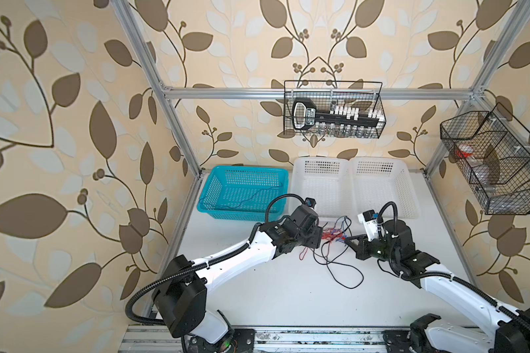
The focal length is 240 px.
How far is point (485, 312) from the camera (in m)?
0.454
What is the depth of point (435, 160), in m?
1.179
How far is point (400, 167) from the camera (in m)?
1.128
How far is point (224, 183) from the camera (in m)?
1.147
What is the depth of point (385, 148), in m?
1.149
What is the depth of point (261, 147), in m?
1.157
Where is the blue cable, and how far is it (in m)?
(259, 192), 1.143 m
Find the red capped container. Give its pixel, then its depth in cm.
(463, 151), 81.8 cm
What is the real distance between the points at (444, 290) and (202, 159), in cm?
112.5
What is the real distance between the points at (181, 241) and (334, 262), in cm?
63.0
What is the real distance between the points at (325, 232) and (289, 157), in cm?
42.9
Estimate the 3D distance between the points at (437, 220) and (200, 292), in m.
1.005
